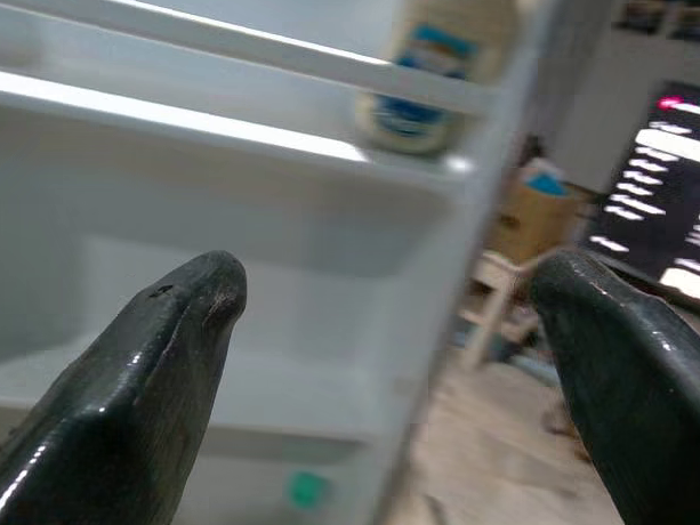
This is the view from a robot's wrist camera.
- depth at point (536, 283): 9.7 cm.
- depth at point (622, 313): 7.3 cm.
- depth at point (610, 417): 7.5 cm.
